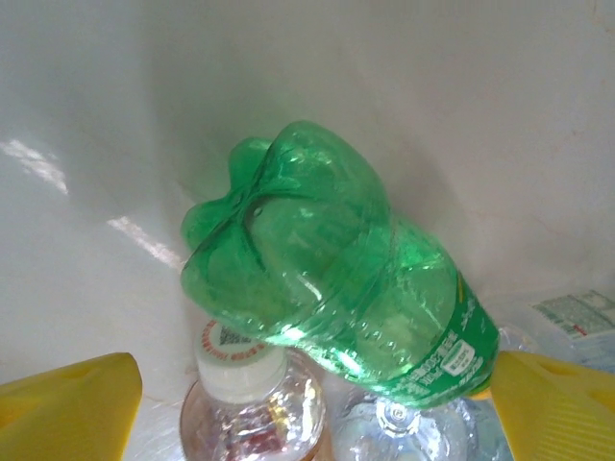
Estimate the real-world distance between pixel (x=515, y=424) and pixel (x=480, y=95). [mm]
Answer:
Approx. 116 mm
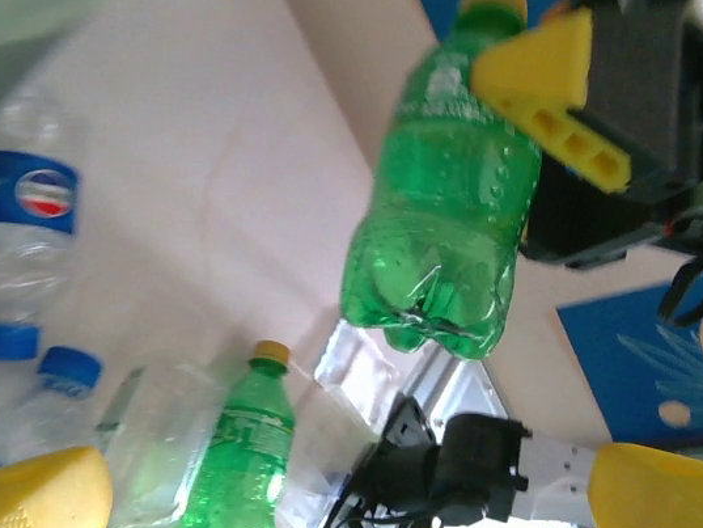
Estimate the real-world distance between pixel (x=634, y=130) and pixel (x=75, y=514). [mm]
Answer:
Approx. 172 mm
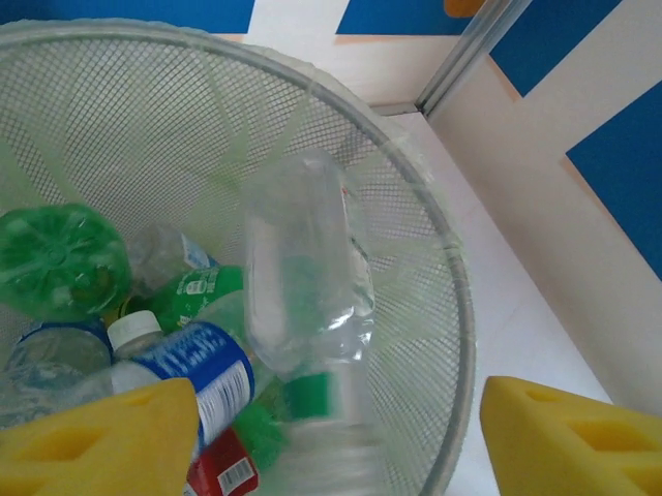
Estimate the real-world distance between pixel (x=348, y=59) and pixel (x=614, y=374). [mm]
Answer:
Approx. 630 mm
